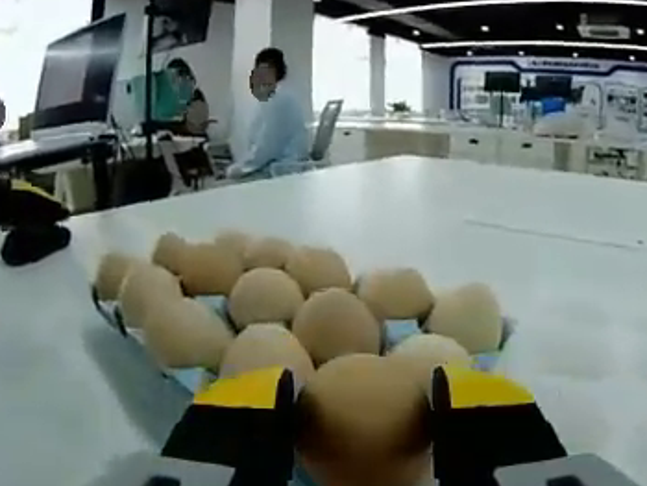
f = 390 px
is the point at (612, 372) behind the point at (535, 34) depth-wise
Return a boolean.
=> false
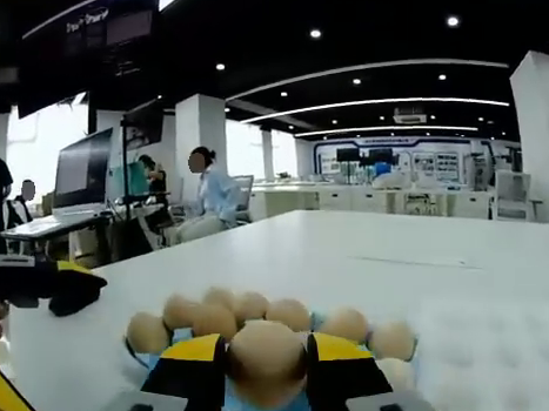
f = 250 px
is the point at (193, 137) behind the point at (396, 128) depth-wise
Return a boolean.
=> false
